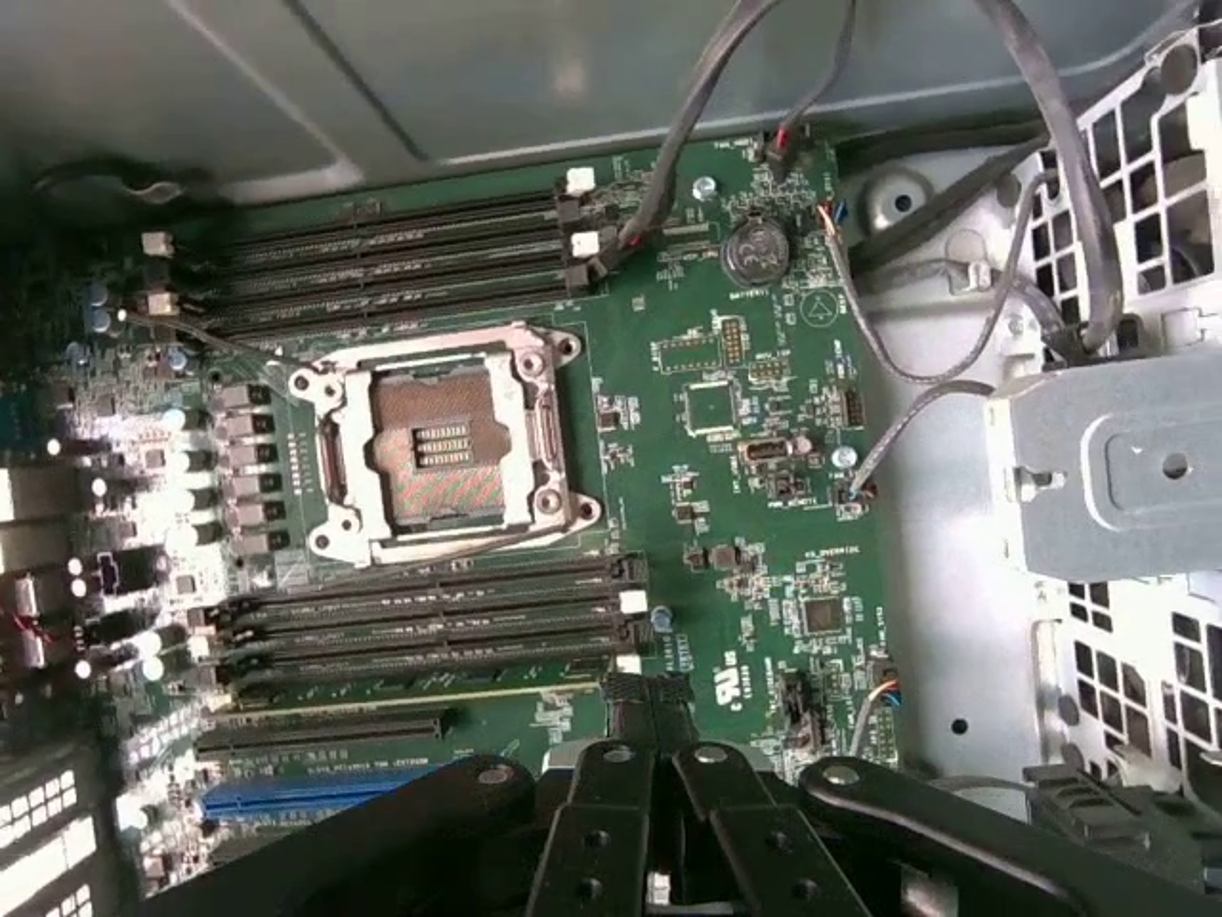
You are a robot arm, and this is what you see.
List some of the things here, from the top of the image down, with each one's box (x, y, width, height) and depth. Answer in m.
- grey cable: [976, 0, 149, 352], 0.169 m
- grey cable: [617, 0, 164, 248], 0.200 m
- grey cable: [777, 0, 80, 136], 0.201 m
- green motherboard: [63, 138, 829, 664], 0.254 m
- grey cable: [827, 172, 227, 212], 0.223 m
- black RAM slot: [204, 193, 352, 67], 0.250 m
- black RAM slot: [210, 227, 351, 61], 0.257 m
- black RAM slot: [210, 246, 353, 69], 0.256 m
- grey cable: [857, 258, 207, 74], 0.263 m
- black RAM slot: [210, 277, 359, 65], 0.257 m
- silver CPU socket: [290, 323, 311, 244], 0.259 m
- grey cable: [850, 380, 145, 113], 0.191 m
- black RAM slot: [214, 554, 433, 67], 0.244 m
- black RAM slot: [220, 586, 397, 58], 0.260 m
- black RAM slot: [225, 606, 397, 65], 0.258 m
- black RAM slot: [231, 627, 409, 65], 0.245 m
- black RAM slot: [195, 707, 256, 53], 0.256 m
- blue expansion slot: [202, 768, 228, 52], 0.261 m
- grey cable: [928, 776, 105, 19], 0.263 m

